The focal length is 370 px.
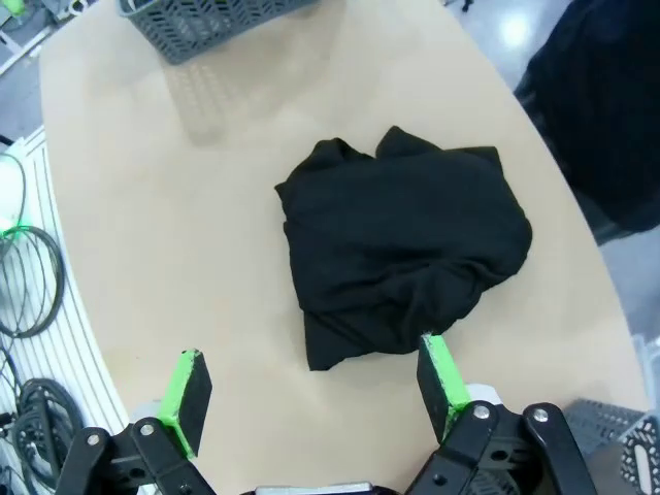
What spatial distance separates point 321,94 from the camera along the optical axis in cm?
41.0

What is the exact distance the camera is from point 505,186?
0.34 m

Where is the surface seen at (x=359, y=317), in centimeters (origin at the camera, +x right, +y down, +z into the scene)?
(2.6, 5.3, 33.3)

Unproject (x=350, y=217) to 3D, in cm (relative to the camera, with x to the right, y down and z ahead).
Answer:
(1.8, -3.7, 34.7)

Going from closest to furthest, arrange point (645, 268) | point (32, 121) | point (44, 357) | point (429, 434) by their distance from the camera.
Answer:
point (429, 434) → point (44, 357) → point (645, 268) → point (32, 121)

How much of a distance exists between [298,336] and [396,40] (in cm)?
37.5

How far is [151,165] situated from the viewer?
41.1 centimetres

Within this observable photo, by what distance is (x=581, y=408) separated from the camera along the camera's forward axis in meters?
0.33

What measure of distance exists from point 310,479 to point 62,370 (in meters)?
0.49

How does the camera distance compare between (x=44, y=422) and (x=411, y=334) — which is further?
(x=44, y=422)

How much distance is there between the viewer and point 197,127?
414 millimetres

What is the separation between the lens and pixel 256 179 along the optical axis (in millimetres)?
402

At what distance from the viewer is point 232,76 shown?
1.376 ft

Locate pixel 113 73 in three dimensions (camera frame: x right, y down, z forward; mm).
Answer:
(-312, -265, 433)

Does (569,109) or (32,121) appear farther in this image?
(32,121)

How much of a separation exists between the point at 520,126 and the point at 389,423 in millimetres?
374

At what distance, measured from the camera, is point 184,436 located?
0.323 ft

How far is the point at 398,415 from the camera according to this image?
1.203 feet

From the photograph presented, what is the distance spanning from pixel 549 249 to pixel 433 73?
0.25 m

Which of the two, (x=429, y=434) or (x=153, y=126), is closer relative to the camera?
(x=429, y=434)

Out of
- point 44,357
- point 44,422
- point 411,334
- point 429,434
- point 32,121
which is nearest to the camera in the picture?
point 411,334

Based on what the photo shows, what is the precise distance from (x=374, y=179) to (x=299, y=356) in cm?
19.3

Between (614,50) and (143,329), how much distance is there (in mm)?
648
